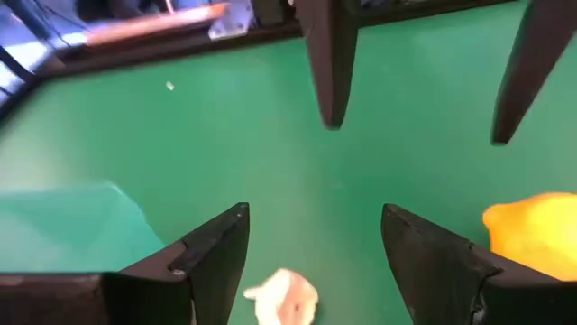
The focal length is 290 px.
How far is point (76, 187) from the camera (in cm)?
26.0
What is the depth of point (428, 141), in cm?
20.3
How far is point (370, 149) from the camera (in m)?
0.210
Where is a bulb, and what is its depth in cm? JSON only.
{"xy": [284, 298], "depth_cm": 14.6}
